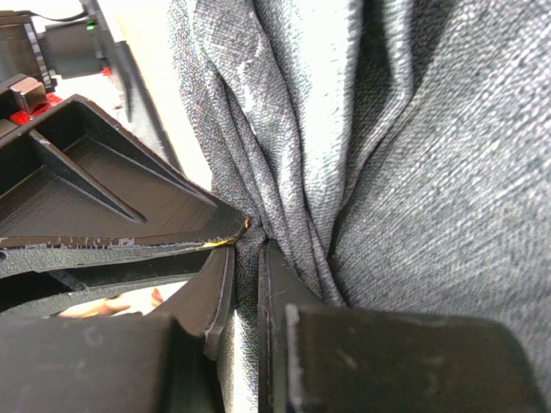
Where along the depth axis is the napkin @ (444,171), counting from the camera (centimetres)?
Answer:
8 centimetres
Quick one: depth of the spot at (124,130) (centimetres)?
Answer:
14 centimetres
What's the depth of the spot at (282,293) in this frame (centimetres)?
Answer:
9 centimetres
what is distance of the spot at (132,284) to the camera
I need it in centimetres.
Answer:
14 centimetres
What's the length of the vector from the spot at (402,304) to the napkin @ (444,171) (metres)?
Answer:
0.04 metres
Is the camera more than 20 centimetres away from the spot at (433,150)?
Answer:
no
